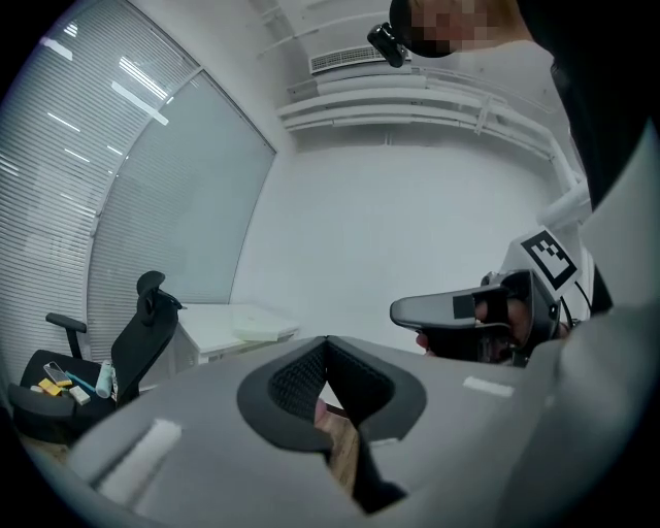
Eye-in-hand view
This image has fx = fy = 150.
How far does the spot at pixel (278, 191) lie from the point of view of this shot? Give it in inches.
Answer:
It's 63.8 in away.
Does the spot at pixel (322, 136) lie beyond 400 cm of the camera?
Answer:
No.
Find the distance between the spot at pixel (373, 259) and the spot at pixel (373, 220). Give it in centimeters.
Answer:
Around 34.1 cm, point to point.
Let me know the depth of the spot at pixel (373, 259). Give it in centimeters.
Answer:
Its depth is about 121.0 cm.
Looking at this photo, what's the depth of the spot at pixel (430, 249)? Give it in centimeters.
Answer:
Maybe 108.4 cm.
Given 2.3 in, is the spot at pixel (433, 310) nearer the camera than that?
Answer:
No.
